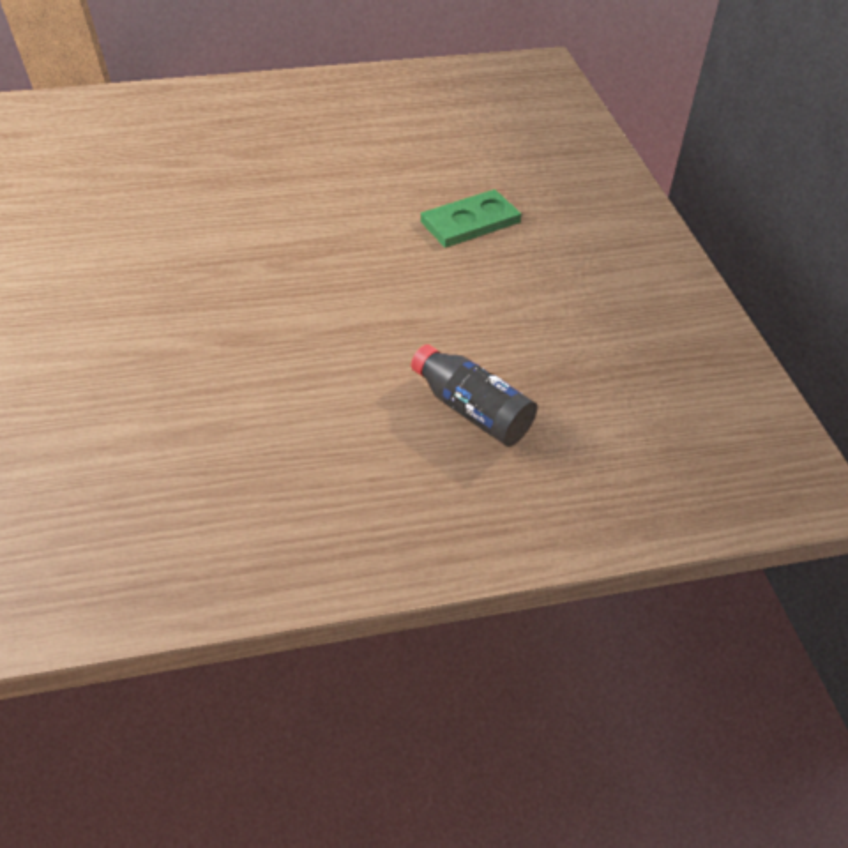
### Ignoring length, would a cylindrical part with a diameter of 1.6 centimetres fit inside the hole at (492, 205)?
yes

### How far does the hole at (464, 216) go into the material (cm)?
0.6

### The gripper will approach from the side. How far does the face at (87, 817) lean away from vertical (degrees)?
90

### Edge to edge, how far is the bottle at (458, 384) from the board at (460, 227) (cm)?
19.8

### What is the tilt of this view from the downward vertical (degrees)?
41

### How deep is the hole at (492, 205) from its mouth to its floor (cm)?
0.6

